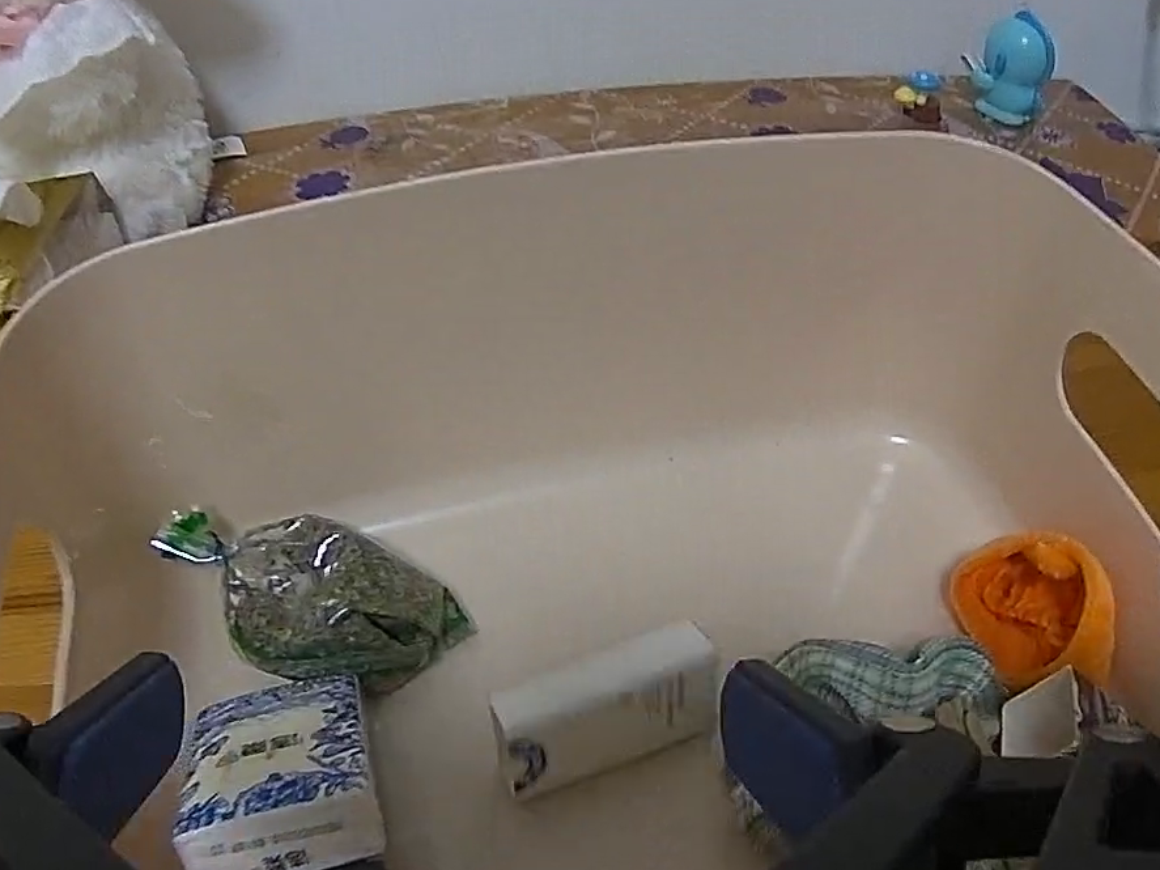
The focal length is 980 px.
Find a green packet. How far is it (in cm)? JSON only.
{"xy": [319, 601], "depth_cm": 26.5}
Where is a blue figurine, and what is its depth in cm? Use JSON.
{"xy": [1016, 69], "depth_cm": 48.7}
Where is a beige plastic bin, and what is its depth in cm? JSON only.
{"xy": [740, 389], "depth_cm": 31.3}
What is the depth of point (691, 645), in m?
0.242
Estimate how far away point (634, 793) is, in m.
0.246
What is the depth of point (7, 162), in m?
0.411
